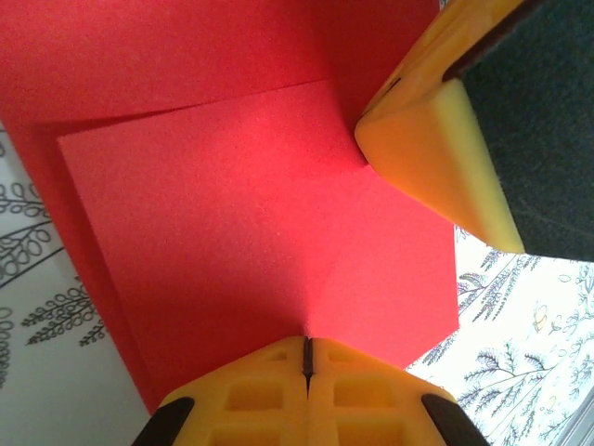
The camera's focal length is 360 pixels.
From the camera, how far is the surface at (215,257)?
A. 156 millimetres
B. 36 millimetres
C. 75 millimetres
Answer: C
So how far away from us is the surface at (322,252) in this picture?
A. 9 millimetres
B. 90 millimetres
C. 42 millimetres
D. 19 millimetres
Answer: B
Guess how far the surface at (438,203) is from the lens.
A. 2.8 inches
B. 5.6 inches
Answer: A
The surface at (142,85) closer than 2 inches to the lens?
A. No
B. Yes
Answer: A
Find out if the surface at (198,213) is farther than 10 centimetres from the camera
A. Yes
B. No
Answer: B
